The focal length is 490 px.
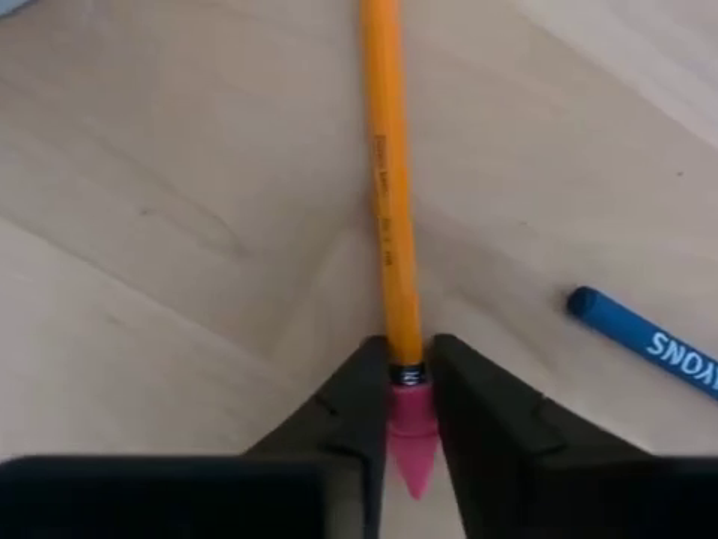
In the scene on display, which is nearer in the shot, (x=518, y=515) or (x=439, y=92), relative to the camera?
(x=518, y=515)

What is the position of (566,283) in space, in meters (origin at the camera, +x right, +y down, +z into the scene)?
(0.044, 0.003, 0.102)

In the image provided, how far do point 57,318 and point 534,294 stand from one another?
95 millimetres

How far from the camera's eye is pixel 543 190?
9.8 cm

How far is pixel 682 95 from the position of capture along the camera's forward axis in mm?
99

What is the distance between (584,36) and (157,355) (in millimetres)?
105

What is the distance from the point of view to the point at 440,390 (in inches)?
3.74

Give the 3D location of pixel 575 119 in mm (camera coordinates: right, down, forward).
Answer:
(44, -30, 97)

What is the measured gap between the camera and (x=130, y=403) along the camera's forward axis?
94 millimetres

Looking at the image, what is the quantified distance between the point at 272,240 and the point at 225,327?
20 millimetres

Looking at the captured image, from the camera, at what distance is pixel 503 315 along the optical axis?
3.98 inches

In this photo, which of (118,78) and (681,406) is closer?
(118,78)

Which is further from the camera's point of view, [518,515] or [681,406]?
[681,406]

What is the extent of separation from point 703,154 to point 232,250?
10.0 cm

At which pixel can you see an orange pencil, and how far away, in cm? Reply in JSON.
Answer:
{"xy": [389, 180], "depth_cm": 9.2}

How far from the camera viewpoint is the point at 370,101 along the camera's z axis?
92 millimetres

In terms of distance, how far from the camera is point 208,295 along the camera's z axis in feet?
0.308

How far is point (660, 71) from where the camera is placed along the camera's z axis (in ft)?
0.322
